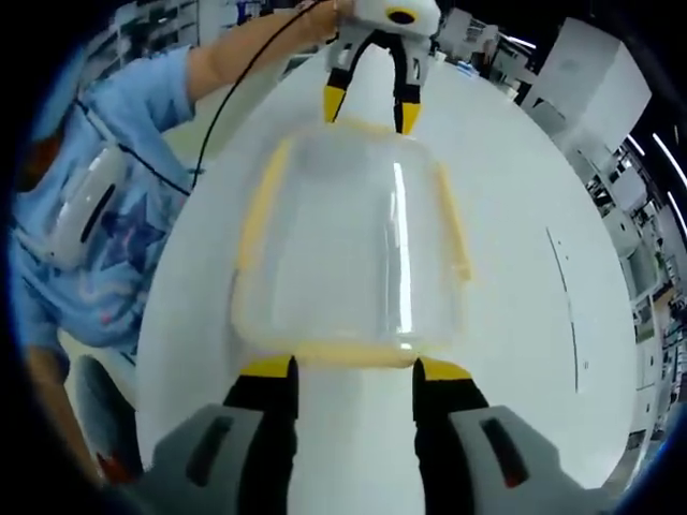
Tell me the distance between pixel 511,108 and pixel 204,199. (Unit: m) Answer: Straight line: 1.298 metres.
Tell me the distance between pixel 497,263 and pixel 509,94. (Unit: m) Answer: Straight line: 1.488 metres.
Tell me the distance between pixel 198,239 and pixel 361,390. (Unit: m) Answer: Straight line: 0.214 metres.
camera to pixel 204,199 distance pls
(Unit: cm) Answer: Maybe 21.8 centimetres.
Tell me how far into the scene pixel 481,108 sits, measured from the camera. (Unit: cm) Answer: The depth is 54.8 centimetres.
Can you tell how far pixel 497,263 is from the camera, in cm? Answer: It's 24.3 centimetres away.
